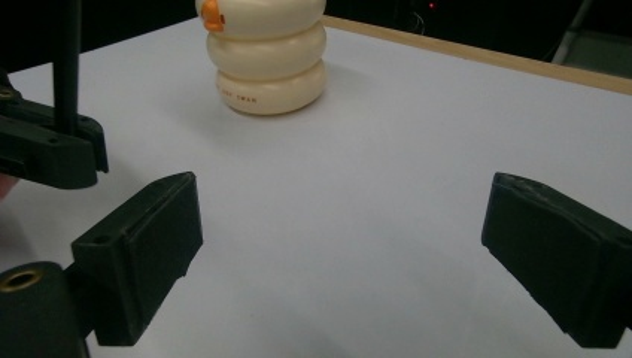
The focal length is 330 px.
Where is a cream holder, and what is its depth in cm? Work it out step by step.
Pixel: (270, 63)
Endpoints: (210, 57), (321, 57)
Apparent size = 321 − 210 = 111 px
Real size ≈ 8.9 cm
Depth = focal length × real size ÷ apparent size = 330 × 8.9 ÷ 111 = 26.5 cm
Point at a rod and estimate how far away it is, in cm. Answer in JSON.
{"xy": [70, 67], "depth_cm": 11.2}
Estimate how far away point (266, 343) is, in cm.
14.4
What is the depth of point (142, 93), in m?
0.323
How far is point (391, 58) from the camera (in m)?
0.368
